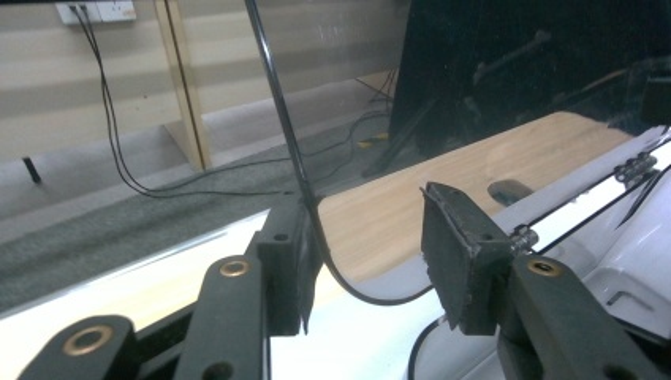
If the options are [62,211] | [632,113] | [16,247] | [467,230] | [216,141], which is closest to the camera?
[467,230]

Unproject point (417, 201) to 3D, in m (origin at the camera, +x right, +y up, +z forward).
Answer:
(0.028, -0.004, 0.121)

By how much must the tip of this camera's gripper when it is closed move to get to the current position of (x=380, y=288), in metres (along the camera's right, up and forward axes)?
(0.006, -0.027, 0.006)

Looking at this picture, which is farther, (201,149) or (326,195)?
(201,149)

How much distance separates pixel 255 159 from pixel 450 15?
1.411 metres

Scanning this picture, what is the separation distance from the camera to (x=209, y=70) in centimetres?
117.6

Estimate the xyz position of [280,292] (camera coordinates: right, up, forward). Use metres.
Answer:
(-0.012, -0.023, 0.078)

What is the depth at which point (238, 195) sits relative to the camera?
128.6 cm

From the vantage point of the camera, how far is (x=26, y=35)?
2.772 ft

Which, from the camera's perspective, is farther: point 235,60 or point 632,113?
point 235,60

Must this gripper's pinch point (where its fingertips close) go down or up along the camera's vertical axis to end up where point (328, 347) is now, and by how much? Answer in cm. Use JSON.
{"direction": "down", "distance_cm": 7.7}

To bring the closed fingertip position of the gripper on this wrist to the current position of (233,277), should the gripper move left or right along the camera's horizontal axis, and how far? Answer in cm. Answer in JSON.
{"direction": "left", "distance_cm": 3.0}

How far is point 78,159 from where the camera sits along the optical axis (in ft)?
4.578

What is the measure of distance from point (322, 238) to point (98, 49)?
1.142m

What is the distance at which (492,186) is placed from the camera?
16.1cm

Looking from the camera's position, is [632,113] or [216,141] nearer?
[632,113]

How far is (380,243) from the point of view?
0.113 m

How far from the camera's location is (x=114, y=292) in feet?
0.747

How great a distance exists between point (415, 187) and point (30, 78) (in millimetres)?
1174

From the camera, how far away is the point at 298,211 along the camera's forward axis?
0.092 metres

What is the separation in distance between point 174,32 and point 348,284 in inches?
46.44

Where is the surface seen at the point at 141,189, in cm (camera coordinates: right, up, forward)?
(-73.2, 0.5, 128.7)

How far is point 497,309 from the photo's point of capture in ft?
0.245

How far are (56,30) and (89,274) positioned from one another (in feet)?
2.184

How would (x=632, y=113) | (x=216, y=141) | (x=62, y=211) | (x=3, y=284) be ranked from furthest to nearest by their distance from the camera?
(x=216, y=141)
(x=62, y=211)
(x=3, y=284)
(x=632, y=113)

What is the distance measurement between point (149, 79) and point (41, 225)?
23.90 inches

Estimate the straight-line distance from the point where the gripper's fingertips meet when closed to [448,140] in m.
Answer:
0.046
